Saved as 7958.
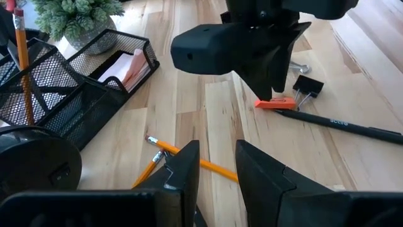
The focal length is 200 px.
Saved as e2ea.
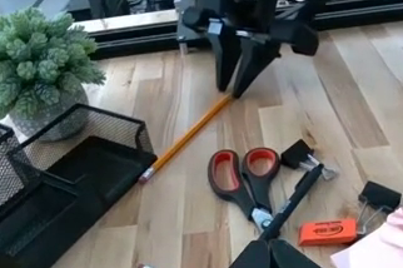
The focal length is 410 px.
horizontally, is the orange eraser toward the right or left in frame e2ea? right
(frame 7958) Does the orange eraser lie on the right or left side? right
